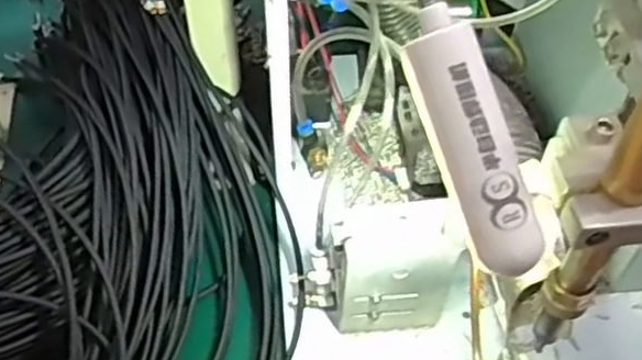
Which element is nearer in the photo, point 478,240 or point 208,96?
point 478,240

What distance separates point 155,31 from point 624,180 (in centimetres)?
33.8

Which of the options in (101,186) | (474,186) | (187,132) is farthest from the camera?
(187,132)

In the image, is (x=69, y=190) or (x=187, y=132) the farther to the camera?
(x=187, y=132)

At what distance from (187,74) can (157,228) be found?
114 millimetres

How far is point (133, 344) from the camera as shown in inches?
15.39

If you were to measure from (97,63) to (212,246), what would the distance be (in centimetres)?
13.8

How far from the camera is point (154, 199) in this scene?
0.42 m

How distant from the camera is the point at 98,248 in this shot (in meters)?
0.39

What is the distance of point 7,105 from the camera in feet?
1.89

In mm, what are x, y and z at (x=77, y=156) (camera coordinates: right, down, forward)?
(-145, -14, 427)

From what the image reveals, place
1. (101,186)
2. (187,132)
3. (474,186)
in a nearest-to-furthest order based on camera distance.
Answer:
1. (474,186)
2. (101,186)
3. (187,132)

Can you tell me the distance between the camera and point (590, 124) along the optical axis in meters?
0.26

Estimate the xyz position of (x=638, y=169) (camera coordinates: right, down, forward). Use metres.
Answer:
(0.102, -0.003, 0.233)

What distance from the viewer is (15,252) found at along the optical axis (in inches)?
14.54

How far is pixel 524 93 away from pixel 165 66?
0.28m

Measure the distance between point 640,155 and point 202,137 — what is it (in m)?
0.30

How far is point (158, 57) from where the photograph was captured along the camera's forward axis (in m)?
0.47

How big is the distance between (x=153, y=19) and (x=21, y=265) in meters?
0.20

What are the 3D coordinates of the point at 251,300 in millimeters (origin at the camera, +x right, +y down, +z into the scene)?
(-45, 77, 454)

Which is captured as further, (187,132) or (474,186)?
(187,132)

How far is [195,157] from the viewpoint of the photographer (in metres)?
0.46

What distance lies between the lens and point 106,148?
0.42 metres
